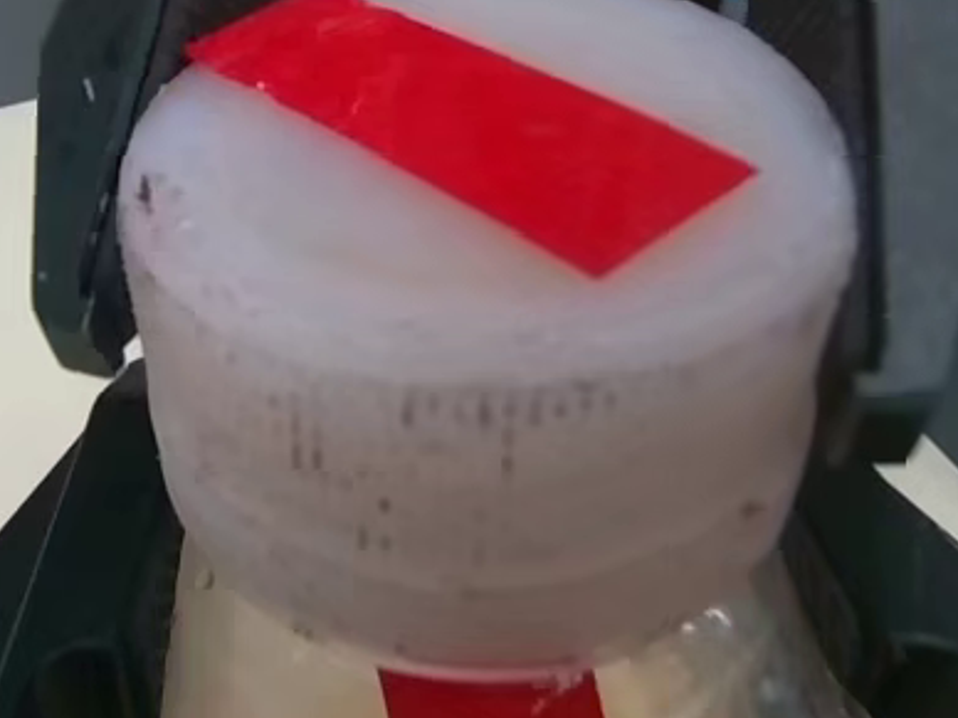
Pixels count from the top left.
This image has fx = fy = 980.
Query: How long is the red strip located at <581, 173>? Report lengths in m.
Result: 0.030 metres.
Query: Give me the depth of the red strip located at <581, 173>. Report lengths in m.
Result: 0.056 metres.
